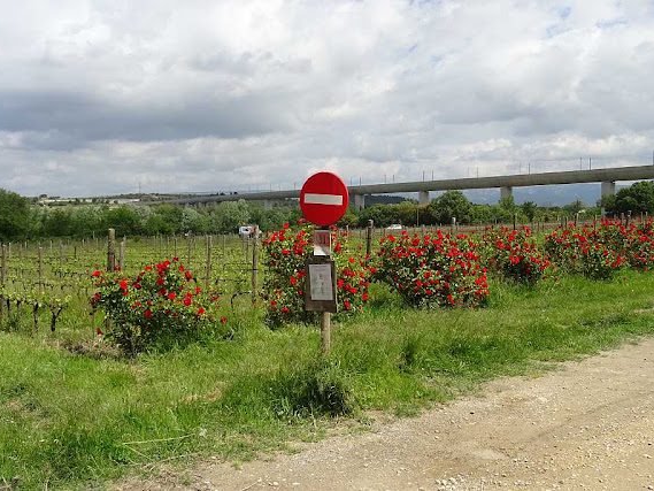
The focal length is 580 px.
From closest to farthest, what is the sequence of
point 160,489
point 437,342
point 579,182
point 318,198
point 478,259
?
1. point 160,489
2. point 318,198
3. point 437,342
4. point 478,259
5. point 579,182

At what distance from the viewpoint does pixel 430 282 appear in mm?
9896

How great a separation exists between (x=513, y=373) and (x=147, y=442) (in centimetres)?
382

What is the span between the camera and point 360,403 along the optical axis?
5071 mm

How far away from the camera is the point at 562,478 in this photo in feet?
12.1

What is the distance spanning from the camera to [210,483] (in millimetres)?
3734

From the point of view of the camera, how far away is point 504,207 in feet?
244

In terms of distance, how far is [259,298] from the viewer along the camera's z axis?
10036 millimetres

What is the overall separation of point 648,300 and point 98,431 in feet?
32.6

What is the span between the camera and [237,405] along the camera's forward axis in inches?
194

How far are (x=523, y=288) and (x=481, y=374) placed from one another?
21.4 ft

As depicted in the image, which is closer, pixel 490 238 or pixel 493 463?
pixel 493 463

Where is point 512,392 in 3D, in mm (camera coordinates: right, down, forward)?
(1761, 1401, 5532)

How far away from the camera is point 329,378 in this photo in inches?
197

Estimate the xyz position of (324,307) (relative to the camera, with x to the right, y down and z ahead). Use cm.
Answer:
(-2, 58, 542)

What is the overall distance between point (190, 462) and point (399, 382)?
2.25 m

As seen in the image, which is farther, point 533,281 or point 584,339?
point 533,281

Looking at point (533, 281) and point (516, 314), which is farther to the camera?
point (533, 281)

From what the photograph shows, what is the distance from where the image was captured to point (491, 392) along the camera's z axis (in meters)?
5.55

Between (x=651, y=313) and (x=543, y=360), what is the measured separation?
12.5 ft

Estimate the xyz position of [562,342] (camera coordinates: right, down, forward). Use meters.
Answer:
(3.01, 1.24, 7.43)

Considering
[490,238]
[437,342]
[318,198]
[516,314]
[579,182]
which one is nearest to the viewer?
[318,198]

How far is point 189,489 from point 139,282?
4.36 metres
